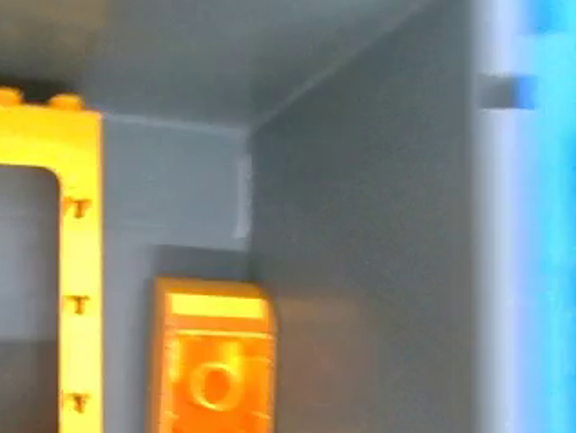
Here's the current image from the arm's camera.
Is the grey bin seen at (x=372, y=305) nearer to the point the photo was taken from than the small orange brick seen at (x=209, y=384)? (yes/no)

Yes.

